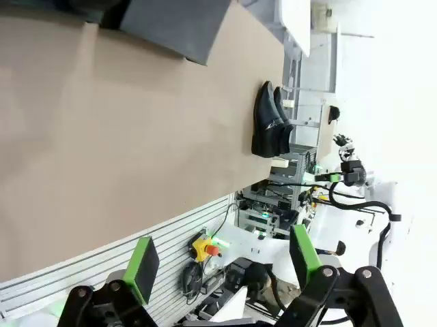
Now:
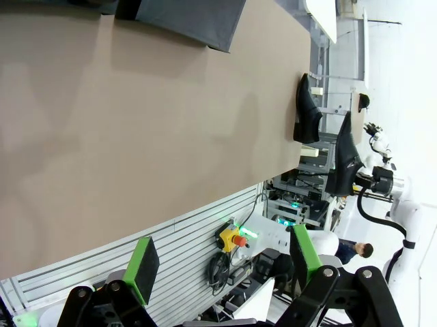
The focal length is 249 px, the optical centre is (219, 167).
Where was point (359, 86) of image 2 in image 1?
[330, 98]
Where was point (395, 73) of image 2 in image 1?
[366, 86]
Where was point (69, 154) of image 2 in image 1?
[49, 162]
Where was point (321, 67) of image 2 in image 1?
[293, 79]
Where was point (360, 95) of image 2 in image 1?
[331, 107]
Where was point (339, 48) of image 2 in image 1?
[311, 60]
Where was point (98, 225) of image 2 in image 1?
[77, 233]
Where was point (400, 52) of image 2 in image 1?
[372, 64]
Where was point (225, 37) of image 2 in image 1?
[203, 50]
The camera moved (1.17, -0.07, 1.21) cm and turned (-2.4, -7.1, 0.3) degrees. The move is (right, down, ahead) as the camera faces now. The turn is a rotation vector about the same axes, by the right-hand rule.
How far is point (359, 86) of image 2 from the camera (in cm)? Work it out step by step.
Same point in image 1: (330, 98)
Lens distortion: too large to triangulate
Depth: about 336.9 cm
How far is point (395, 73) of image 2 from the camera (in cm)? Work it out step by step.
Same point in image 1: (366, 86)
Lens distortion: too large to triangulate
Depth: about 304.3 cm
